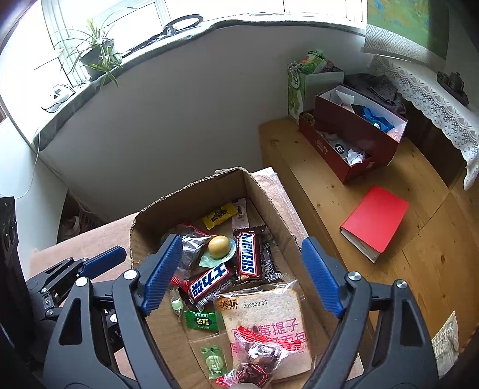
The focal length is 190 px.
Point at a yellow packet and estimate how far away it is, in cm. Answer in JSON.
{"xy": [228, 209], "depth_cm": 25.6}
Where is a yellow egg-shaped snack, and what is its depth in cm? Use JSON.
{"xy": [218, 246], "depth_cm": 21.0}
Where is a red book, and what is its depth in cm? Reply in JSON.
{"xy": [371, 226], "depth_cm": 40.2}
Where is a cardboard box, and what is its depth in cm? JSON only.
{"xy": [341, 122], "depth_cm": 49.9}
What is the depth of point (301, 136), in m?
0.686
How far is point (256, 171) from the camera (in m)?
0.997
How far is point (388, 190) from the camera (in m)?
0.486
